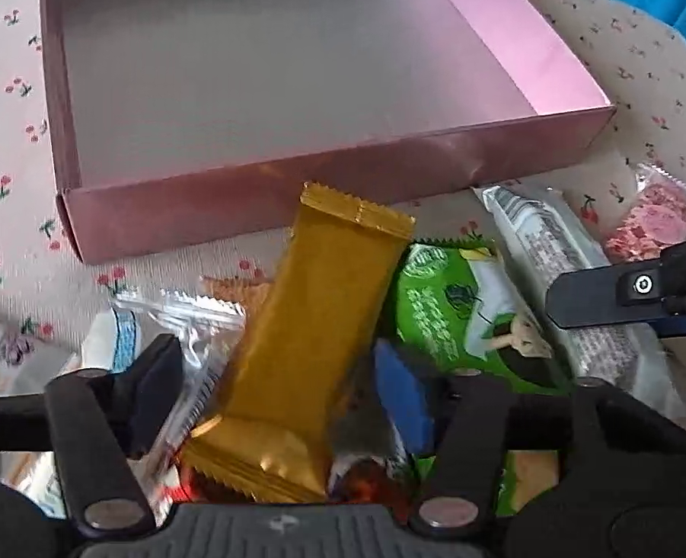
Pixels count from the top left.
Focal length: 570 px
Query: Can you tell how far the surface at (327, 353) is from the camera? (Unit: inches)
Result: It's about 6.6in away.
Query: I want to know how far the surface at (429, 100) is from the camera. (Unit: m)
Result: About 0.278m.
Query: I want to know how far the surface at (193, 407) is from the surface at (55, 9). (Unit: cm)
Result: Approximately 21.2cm.
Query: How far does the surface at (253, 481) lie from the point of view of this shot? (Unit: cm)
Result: I'd say 15.0cm.
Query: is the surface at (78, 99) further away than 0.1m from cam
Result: yes
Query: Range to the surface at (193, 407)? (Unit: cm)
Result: 15.2cm, roughly.
